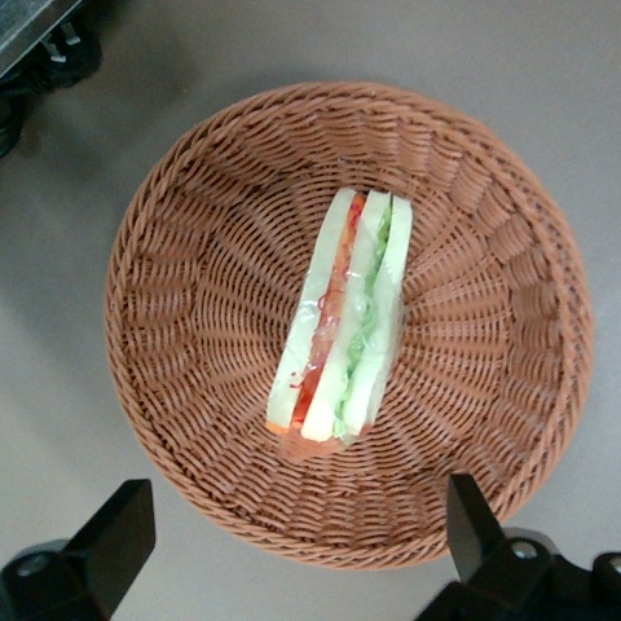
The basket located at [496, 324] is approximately 11.4 in in width.
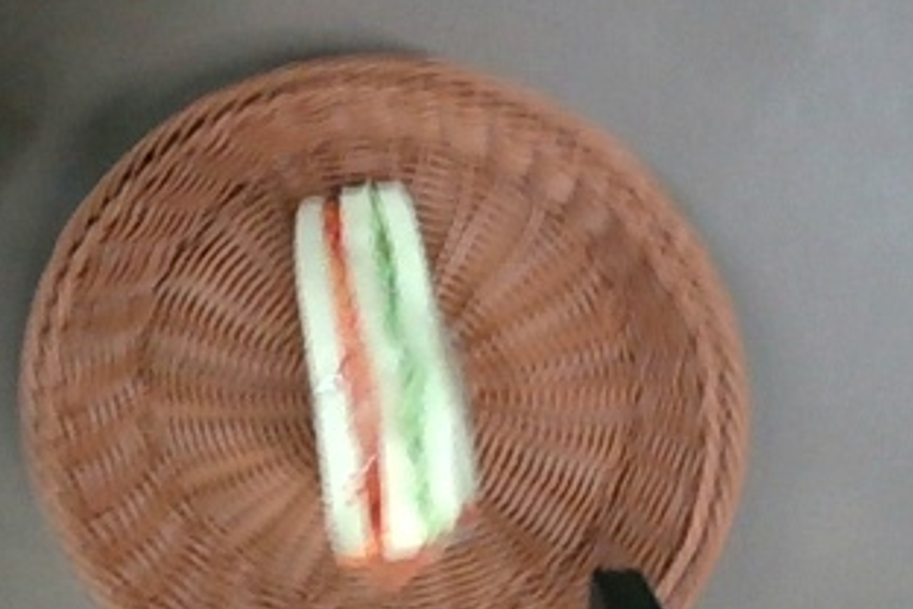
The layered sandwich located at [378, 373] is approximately 2.2 in in width.
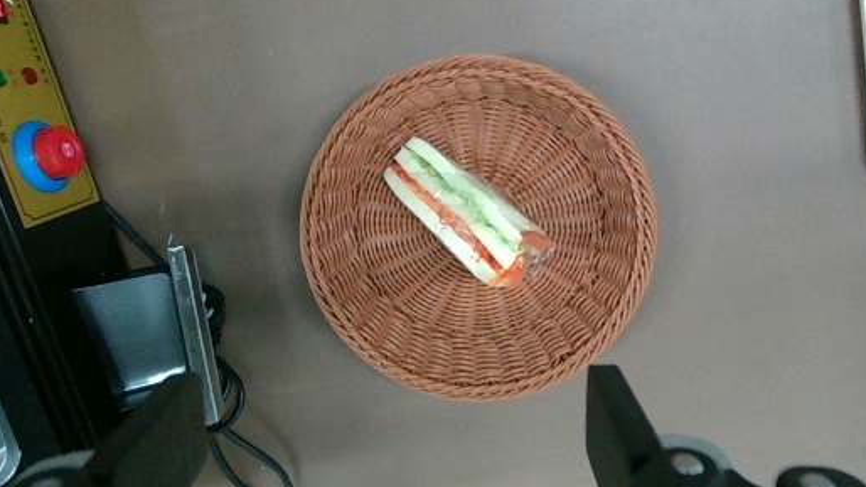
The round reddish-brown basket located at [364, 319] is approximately 11.5 in in width.
